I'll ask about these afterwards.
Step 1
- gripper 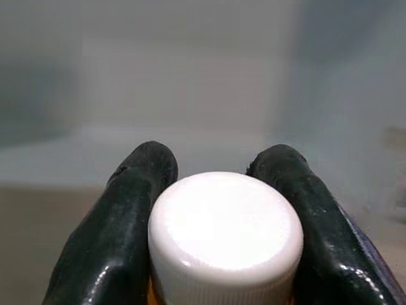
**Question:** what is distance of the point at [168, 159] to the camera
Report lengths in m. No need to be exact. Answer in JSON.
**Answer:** {"answer_m": 0.09}

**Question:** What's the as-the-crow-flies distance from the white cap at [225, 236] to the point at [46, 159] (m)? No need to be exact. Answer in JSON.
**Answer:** {"answer_m": 0.21}

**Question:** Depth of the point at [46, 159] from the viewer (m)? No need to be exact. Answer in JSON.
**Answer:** {"answer_m": 0.23}

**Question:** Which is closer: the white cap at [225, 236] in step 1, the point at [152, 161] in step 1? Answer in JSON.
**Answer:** {"answer": "white cap at [225, 236] in step 1"}

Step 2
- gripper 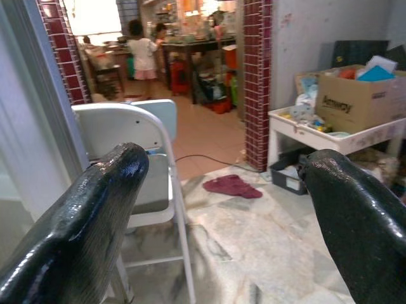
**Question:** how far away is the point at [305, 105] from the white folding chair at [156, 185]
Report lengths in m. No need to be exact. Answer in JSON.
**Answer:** {"answer_m": 0.91}

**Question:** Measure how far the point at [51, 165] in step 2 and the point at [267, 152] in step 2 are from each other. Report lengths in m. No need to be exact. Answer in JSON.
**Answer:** {"answer_m": 1.27}

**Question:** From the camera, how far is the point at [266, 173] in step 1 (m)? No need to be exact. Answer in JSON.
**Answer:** {"answer_m": 0.08}

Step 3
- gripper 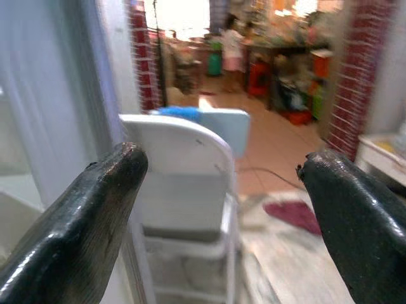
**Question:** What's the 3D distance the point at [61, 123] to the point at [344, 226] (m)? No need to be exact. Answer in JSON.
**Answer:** {"answer_m": 0.36}

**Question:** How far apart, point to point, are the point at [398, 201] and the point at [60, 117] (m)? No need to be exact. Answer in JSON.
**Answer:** {"answer_m": 0.37}

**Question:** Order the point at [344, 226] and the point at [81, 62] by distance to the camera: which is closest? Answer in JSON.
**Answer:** {"answer": "point at [344, 226]"}

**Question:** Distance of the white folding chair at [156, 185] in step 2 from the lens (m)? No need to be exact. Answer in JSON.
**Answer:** {"answer_m": 0.88}

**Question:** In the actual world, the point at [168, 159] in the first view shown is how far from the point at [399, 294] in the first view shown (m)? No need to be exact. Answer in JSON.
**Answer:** {"answer_m": 0.06}

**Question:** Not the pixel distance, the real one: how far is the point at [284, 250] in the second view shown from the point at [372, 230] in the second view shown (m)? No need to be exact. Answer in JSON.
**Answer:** {"answer_m": 1.13}

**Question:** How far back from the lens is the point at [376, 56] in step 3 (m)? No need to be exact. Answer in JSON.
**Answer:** {"answer_m": 1.02}

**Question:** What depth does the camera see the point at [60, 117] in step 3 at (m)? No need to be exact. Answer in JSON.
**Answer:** {"answer_m": 0.34}

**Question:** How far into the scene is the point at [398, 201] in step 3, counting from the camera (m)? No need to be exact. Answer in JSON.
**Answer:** {"answer_m": 0.06}

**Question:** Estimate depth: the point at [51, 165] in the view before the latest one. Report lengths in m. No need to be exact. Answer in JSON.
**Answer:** {"answer_m": 0.46}

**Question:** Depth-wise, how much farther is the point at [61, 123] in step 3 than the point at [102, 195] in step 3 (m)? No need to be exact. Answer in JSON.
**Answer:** {"answer_m": 0.28}

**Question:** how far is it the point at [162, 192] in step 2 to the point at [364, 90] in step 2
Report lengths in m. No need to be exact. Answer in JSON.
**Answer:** {"answer_m": 0.93}

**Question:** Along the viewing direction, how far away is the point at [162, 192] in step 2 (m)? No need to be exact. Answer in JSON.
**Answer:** {"answer_m": 0.85}

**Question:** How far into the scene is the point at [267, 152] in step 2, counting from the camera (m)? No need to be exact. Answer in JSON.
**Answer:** {"answer_m": 1.54}

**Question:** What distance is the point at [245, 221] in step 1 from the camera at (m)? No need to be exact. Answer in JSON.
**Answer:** {"answer_m": 0.06}

